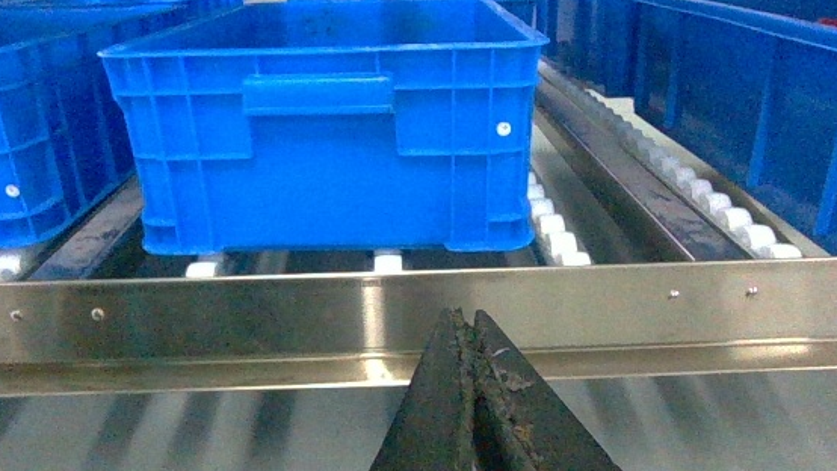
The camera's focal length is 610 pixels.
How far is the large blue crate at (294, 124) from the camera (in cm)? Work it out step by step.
Actual span ≈ 29.5 cm
Opposite edges: (129, 126), (530, 122)
Span in pixels = √((530 − 129)² + (126 − 122)²) = 401 px
Depth = focal length × actual span ÷ span in pixels = 610 × 29.5 ÷ 401 = 44.9 cm
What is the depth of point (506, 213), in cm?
46.6
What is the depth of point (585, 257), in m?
0.481
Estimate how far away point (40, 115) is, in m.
0.503
